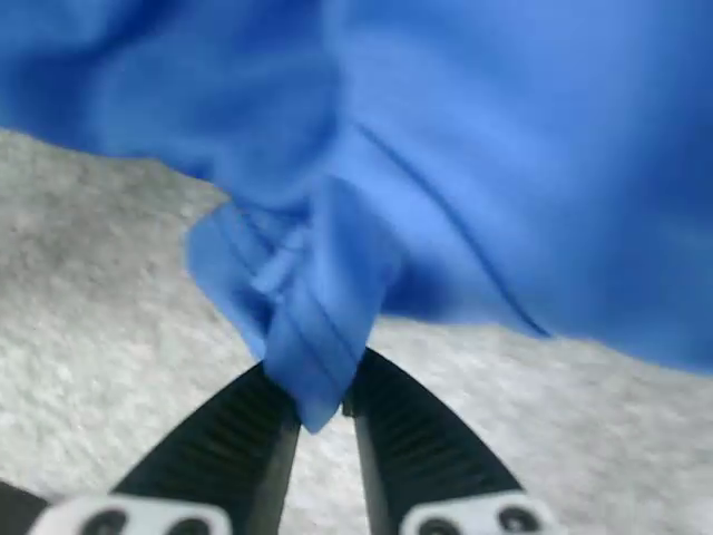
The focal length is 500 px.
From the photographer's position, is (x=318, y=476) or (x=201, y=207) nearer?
(x=201, y=207)

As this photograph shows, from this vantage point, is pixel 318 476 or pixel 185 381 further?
pixel 318 476

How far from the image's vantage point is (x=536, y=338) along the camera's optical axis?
142 millimetres

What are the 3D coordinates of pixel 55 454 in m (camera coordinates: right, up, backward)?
(-0.124, -0.074, -0.200)

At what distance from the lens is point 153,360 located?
6.35 inches

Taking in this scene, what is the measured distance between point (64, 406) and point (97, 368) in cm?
2.9

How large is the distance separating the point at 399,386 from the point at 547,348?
0.176 feet

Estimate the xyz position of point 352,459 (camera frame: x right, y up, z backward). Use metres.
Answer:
(-0.006, -0.072, -0.188)

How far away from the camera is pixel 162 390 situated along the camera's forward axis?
6.70 inches

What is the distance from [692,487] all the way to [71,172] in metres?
0.22

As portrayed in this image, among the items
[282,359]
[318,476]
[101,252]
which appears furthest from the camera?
[318,476]

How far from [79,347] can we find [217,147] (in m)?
0.10

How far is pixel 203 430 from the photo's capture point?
94 millimetres

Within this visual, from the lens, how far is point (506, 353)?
0.484 ft

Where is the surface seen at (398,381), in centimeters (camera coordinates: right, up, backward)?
(0.7, -2.6, -11.6)

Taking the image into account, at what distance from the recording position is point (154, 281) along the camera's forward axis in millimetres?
141

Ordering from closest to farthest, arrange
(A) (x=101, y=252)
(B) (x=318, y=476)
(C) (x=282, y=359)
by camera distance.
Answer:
(C) (x=282, y=359) < (A) (x=101, y=252) < (B) (x=318, y=476)

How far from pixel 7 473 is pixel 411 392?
0.653 ft

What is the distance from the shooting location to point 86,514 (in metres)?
0.07

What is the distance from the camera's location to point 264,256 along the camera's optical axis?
0.383 feet

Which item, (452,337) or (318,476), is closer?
(452,337)

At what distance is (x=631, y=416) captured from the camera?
0.527 feet

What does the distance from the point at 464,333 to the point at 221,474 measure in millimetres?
81
